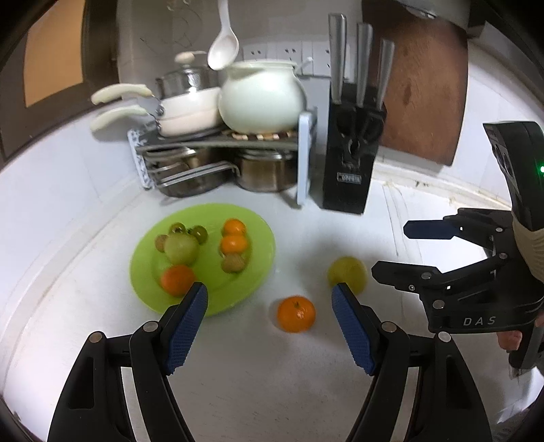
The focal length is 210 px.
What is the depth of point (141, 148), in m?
0.376
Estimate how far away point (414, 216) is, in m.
0.357
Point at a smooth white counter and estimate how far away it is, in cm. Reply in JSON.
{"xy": [238, 374], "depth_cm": 17.2}
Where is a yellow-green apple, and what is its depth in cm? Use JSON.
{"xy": [349, 275], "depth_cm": 21.4}
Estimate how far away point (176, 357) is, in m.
0.066
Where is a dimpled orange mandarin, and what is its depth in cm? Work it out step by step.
Location: (296, 313)
Opposite edges: (275, 314), (316, 314)
Size in pixels = 316 − 275 = 41 px
Real size ≈ 4.1 cm
Depth = focal length × real size ÷ size in pixels = 210 × 4.1 ÷ 41 = 21.0 cm
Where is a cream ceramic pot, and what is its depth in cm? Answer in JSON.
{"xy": [260, 97], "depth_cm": 26.5}
